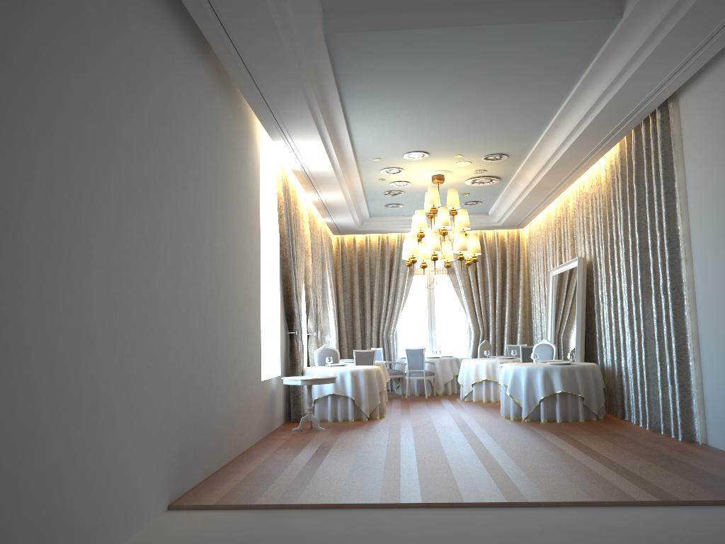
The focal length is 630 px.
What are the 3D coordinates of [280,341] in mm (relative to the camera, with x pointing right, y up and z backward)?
(-1303, -1100, -10004)

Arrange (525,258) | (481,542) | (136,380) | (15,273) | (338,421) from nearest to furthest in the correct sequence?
(15,273), (481,542), (136,380), (338,421), (525,258)

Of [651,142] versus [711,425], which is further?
[651,142]

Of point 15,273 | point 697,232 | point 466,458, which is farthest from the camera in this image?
point 697,232

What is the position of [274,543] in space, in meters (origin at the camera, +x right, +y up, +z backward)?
(-0.58, -1.79, -4.15)

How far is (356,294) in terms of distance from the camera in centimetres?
1630

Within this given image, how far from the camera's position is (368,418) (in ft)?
33.5

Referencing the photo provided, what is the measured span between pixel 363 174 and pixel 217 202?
5229 mm

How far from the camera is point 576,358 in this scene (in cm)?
1057

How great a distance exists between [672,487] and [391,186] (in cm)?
832

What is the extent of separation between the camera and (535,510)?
479 cm

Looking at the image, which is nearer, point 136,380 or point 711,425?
point 136,380

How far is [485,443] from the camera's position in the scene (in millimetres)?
7627

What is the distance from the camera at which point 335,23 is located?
6.25 m

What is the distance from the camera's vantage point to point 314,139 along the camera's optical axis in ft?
28.4

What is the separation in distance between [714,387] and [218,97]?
635 centimetres

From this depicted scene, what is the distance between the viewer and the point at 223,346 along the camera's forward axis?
6.77 metres

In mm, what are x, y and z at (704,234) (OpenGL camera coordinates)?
(3873, 421, -7104)

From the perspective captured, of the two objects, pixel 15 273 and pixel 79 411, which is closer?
pixel 15 273

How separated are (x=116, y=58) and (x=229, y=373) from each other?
12.1 feet

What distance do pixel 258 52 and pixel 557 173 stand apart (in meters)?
6.45

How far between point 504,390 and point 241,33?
6913 millimetres

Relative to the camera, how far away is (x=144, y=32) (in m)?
4.86
